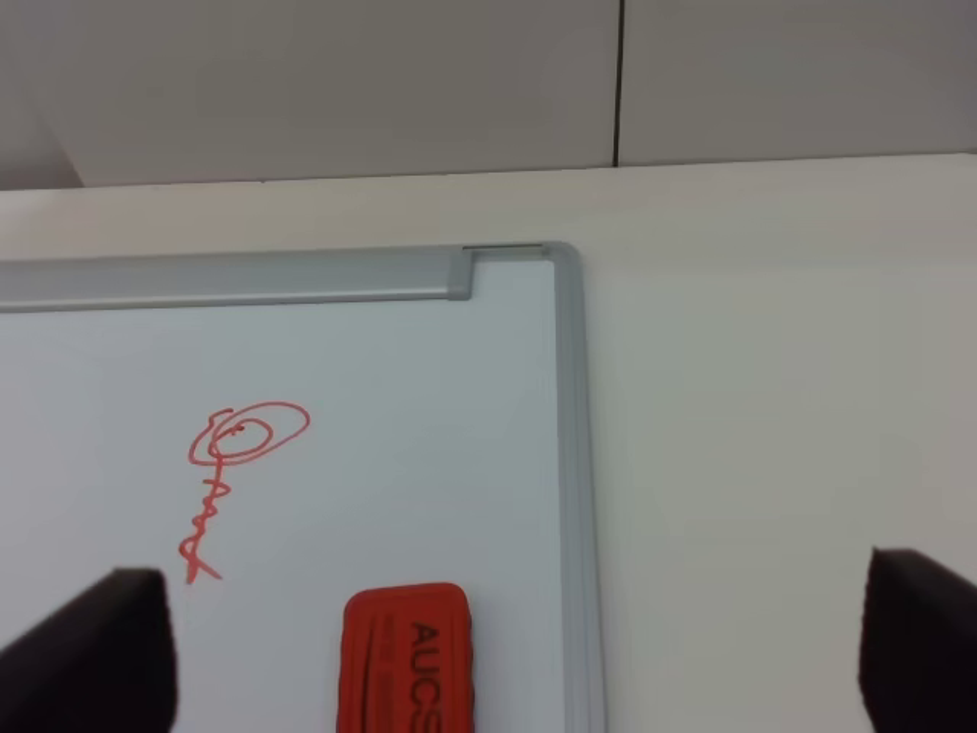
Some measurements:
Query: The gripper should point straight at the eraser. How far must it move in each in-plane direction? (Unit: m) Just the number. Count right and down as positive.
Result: (-0.03, 0.19)
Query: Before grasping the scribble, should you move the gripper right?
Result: No.
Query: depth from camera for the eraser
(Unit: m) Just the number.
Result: 0.40
